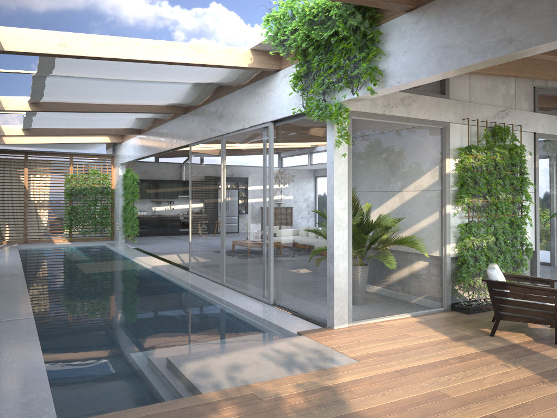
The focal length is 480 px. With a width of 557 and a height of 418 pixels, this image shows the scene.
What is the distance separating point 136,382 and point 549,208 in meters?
7.04

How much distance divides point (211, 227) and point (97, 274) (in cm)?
295

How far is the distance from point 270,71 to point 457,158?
118 inches

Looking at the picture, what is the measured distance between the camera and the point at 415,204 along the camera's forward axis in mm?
6527

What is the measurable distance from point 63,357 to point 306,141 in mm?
3867

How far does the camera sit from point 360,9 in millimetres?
5071

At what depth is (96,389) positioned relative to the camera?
4.17 meters

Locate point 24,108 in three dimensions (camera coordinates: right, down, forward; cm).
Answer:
(-474, -189, 901)

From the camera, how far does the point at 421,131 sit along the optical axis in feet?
21.6

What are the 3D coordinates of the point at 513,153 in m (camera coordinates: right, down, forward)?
(3.45, -0.81, 7.08)

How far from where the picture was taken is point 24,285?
854 cm

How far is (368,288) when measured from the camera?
6145 millimetres

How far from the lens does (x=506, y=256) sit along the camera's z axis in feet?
23.4

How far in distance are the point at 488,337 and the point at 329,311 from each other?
1.82 m

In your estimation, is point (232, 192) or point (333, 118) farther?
point (232, 192)

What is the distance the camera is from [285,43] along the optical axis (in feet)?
19.1

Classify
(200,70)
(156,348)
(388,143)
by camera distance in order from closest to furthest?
1. (156,348)
2. (388,143)
3. (200,70)

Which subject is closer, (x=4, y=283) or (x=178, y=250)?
(x=4, y=283)

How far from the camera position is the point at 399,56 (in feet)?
15.7

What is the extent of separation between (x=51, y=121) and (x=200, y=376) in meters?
9.76

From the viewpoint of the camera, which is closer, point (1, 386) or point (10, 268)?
point (1, 386)

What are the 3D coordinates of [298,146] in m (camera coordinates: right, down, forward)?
(0.28, -0.86, 6.65)

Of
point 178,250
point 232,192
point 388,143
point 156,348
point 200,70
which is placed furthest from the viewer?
point 178,250
